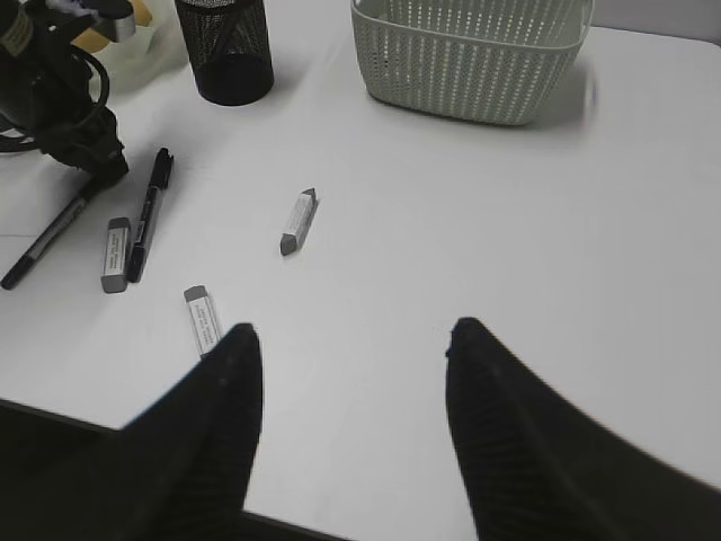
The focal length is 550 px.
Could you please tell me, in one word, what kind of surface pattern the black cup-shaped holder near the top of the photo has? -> Mesh
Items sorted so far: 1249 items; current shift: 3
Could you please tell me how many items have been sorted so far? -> 1249 items
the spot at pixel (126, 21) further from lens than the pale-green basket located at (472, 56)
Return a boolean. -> False
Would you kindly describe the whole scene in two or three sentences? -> The photo looks down on a white tabletop, with two dark gripper fingers reaching in from the bottom edge. Several slim items lie towards the left, near a black robotic-looking device. Two containers stand along the far side, and much of the right side of the table is clear.
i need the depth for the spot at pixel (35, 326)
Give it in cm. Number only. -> 37.1
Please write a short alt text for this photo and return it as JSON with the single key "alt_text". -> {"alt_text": "A white table with pens, small labelled sticks and two containers, seen between dark gripper fingers."}
